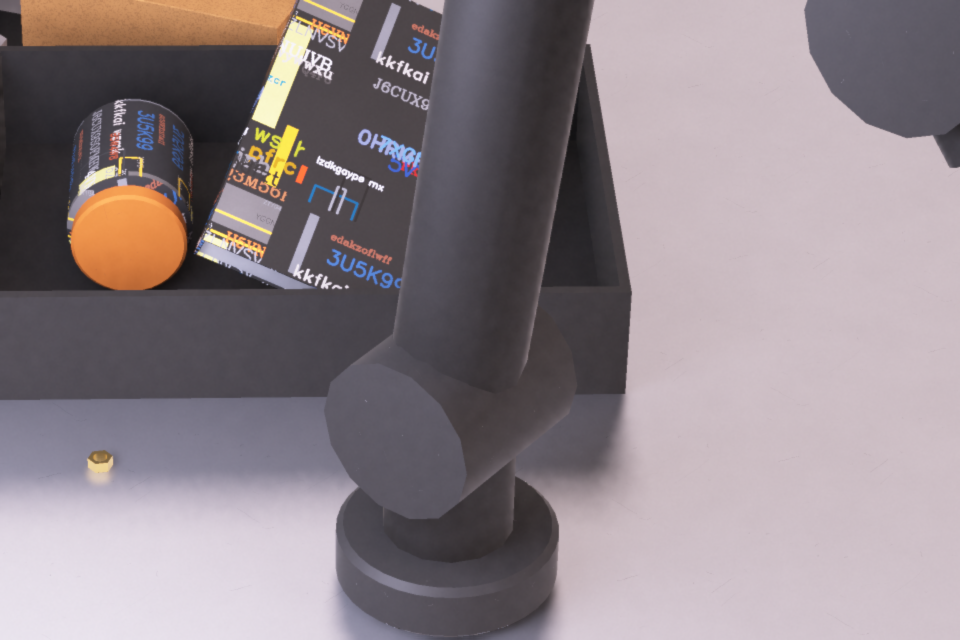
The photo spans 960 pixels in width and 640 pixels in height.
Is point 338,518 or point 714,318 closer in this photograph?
point 338,518

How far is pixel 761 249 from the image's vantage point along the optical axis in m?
2.261

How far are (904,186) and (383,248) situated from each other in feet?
1.298

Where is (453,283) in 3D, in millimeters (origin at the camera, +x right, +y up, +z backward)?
(-14, 19, -1811)

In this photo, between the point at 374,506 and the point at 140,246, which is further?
the point at 140,246

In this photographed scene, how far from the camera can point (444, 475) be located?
185.8 cm

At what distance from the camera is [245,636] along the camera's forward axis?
1.920 m

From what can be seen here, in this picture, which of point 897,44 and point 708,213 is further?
point 708,213

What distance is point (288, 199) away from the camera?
2.138m

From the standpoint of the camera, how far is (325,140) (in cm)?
215.9

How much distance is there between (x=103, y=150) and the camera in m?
2.190

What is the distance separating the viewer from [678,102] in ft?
7.921

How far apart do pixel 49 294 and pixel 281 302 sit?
0.138 meters

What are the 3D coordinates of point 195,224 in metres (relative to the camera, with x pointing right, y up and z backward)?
(-0.186, 0.062, -2.260)

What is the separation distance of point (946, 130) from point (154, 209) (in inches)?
27.94

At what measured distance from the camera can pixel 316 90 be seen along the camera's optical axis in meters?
2.170

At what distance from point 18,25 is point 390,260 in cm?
46.6
